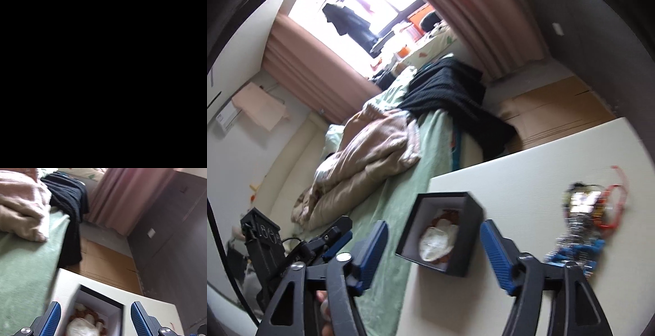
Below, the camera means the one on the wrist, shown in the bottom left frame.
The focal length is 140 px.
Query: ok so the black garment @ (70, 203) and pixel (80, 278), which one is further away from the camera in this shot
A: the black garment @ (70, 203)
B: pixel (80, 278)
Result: A
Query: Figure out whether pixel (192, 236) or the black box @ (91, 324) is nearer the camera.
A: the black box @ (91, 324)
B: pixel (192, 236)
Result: A
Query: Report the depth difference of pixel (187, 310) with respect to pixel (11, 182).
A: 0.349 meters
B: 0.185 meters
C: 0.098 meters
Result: A
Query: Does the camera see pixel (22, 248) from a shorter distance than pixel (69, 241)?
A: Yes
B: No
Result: A
